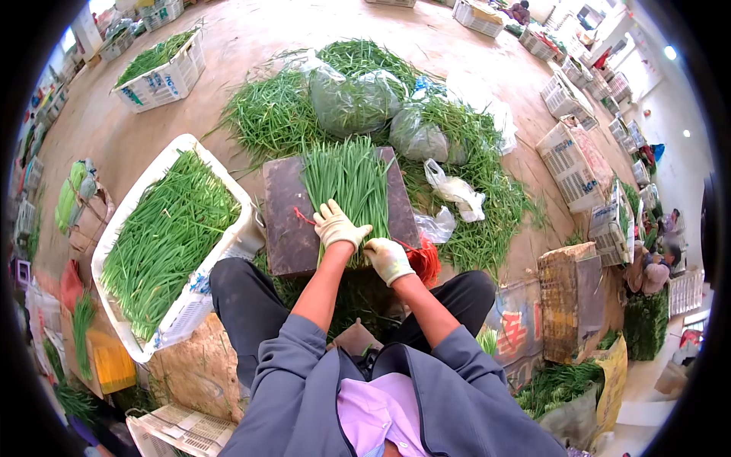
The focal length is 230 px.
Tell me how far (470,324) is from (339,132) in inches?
35.99

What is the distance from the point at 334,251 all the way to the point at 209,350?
0.78m

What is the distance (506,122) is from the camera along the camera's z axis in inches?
44.52

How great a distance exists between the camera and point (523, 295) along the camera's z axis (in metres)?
0.99

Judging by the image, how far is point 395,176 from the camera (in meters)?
0.75

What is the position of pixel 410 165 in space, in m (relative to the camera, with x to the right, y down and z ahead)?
(0.219, -0.299, 1.043)

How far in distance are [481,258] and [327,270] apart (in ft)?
2.64

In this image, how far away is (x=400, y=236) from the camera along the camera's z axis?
2.244ft

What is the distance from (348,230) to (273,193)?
290 millimetres

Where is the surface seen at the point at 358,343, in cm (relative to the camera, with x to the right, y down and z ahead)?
(-1.4, 32.5, 61.3)

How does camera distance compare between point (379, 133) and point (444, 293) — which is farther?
point (379, 133)

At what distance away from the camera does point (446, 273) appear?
946mm

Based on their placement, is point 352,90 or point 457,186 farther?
point 457,186

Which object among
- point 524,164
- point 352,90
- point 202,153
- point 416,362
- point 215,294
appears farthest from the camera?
point 524,164

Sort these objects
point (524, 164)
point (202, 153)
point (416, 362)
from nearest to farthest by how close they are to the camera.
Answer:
point (416, 362) → point (202, 153) → point (524, 164)

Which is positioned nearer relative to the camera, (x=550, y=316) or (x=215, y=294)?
(x=215, y=294)

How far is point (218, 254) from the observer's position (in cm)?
51.3

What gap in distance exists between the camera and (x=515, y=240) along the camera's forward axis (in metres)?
1.08

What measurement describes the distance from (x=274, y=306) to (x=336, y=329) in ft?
1.29

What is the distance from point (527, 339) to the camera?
3.070 feet

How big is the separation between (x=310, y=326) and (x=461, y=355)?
0.953ft

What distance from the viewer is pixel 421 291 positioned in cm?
47.0

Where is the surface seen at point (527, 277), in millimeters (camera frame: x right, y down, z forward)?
(886, 254, 1015)
